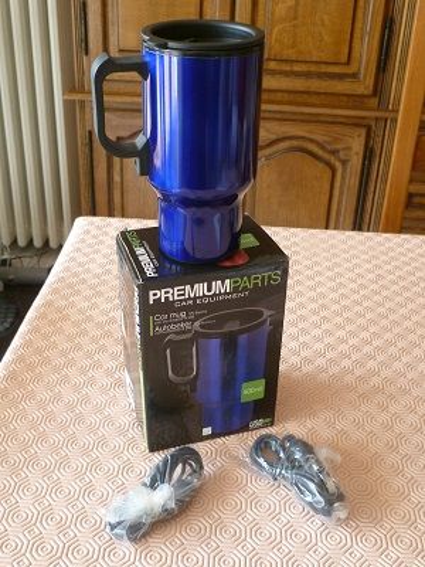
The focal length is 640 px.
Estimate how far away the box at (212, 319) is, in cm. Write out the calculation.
Opposite edges: (156, 227), (156, 451)
Physical size ≈ 20.3 cm
Size in pixels = 451 − 227 = 224 px
Depth = focal length × physical size ÷ size in pixels = 640 × 20.3 ÷ 224 = 58.0 cm
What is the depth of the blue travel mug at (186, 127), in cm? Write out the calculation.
Opposite edges: (176, 19), (176, 262)
Physical size ≈ 18.3 cm
Size in pixels = 262 − 19 = 243 px
Depth = focal length × physical size ÷ size in pixels = 640 × 18.3 ÷ 243 = 48.2 cm
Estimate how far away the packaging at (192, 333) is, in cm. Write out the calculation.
Opposite edges: (155, 226), (155, 452)
Physical size ≈ 20.4 cm
Size in pixels = 452 − 226 = 226 px
Depth = focal length × physical size ÷ size in pixels = 640 × 20.4 ÷ 226 = 57.8 cm
